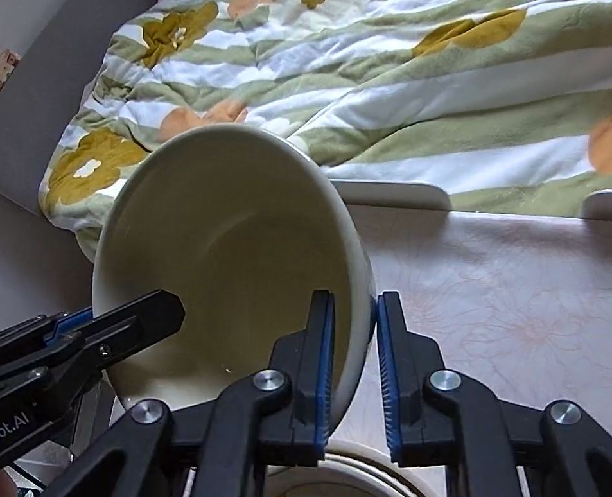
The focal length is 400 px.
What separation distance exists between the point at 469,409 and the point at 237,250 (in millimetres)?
119

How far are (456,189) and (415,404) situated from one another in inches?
18.55

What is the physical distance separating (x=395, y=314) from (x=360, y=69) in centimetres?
67.5

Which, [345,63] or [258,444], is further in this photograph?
[345,63]

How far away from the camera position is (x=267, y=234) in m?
0.157

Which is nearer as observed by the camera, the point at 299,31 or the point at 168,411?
the point at 168,411

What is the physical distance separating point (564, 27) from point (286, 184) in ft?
1.719

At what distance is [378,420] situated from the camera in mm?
267

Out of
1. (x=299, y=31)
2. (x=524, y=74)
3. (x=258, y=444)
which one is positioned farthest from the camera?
(x=299, y=31)

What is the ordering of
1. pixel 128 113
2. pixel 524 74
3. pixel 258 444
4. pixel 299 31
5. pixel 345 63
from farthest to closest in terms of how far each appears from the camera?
pixel 128 113, pixel 299 31, pixel 345 63, pixel 524 74, pixel 258 444

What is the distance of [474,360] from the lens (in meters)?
0.249

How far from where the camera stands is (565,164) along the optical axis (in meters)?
0.425

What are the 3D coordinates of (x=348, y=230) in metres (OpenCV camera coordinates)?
(0.011, -0.005, 0.099)

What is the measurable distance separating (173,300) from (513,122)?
51.0cm

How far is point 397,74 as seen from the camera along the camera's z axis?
546 mm

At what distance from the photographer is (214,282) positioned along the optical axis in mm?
169

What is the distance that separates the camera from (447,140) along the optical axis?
51.8 centimetres

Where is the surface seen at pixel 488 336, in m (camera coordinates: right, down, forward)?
(0.124, 0.064, 0.249)

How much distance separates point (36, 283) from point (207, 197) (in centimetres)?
128.5

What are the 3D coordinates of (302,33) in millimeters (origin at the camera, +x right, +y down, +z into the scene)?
(-19, -488, 808)

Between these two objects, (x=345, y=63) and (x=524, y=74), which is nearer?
(x=524, y=74)

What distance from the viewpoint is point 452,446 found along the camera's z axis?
63 millimetres

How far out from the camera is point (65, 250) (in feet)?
3.814
